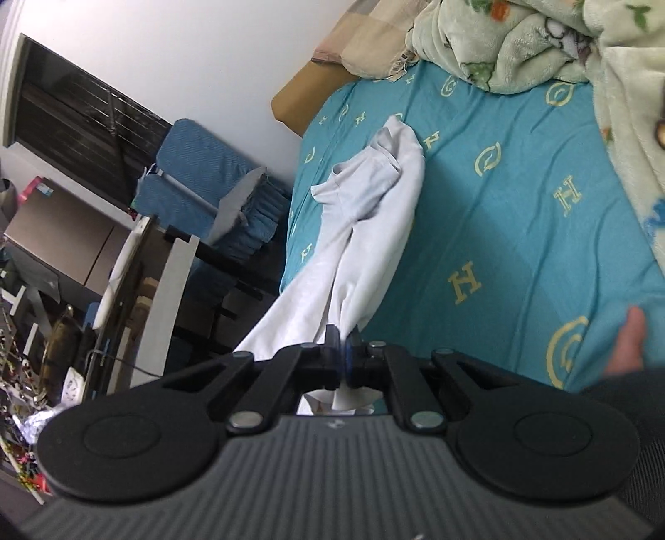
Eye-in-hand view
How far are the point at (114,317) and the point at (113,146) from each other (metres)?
1.37 metres

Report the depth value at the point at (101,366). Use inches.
25 inches

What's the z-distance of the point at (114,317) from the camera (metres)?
0.73 metres

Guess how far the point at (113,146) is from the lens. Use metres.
1.47 metres

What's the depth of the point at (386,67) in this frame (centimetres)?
86 centimetres

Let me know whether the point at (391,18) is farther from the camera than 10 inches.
Yep

